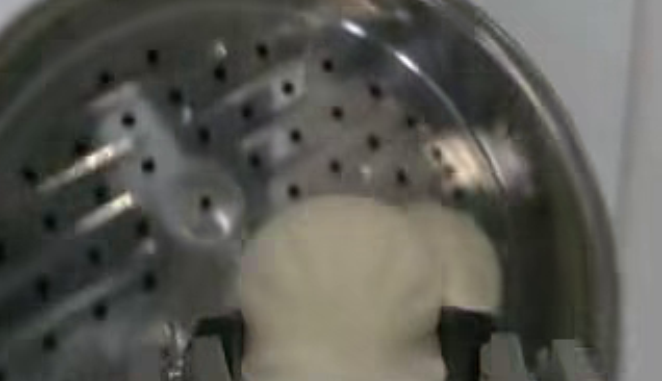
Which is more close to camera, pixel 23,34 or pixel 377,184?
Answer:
pixel 23,34
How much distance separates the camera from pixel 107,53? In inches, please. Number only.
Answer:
12.4
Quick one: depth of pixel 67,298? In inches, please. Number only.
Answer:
12.0
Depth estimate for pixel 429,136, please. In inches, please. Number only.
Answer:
14.2
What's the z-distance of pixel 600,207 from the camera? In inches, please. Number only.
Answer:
12.4
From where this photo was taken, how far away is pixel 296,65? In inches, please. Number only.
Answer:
13.5
